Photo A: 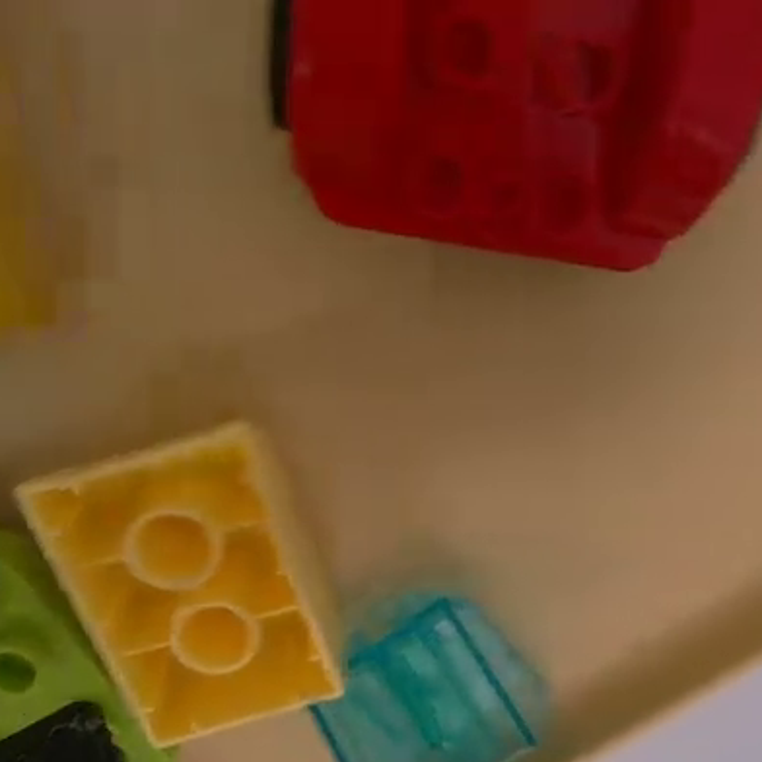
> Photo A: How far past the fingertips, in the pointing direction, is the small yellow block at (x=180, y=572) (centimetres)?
For the fingertips to be even with the small yellow block at (x=180, y=572), the arm must advance 2.4 cm.
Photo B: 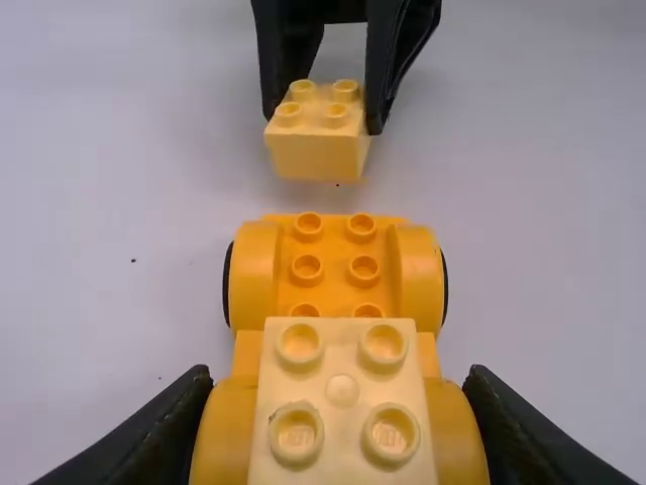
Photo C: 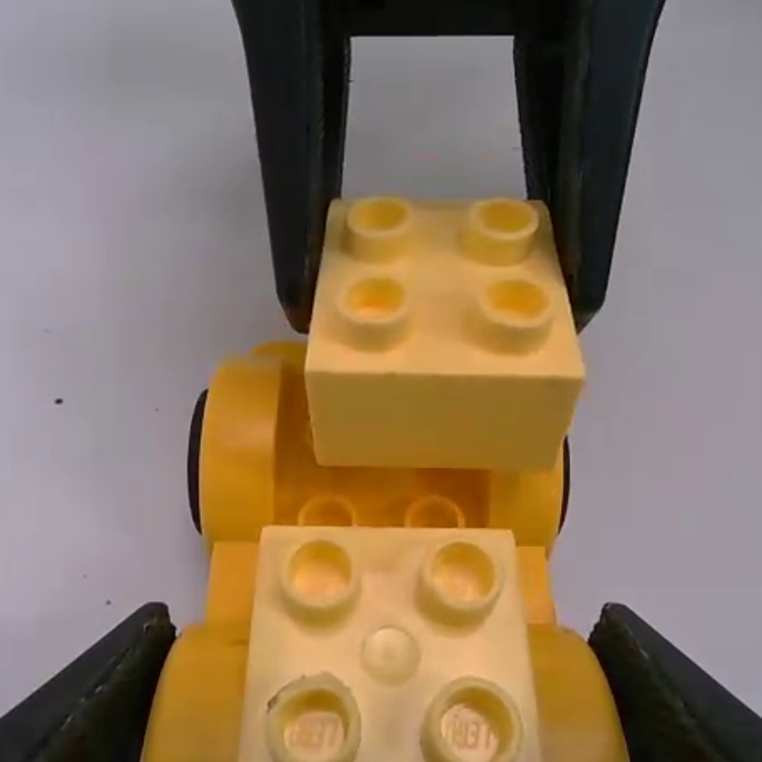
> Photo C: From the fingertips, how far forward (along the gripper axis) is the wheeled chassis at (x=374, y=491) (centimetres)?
In the gripper's forward direction, the gap from the tips to the wheeled chassis at (x=374, y=491) measures 1.9 cm.
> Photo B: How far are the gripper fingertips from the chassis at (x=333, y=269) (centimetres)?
The distance from the fingertips to the chassis at (x=333, y=269) is 3.4 cm.
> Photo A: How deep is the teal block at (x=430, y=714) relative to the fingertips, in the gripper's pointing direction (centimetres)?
The approach-axis offset between the TCP and the teal block at (x=430, y=714) is 3.1 cm.
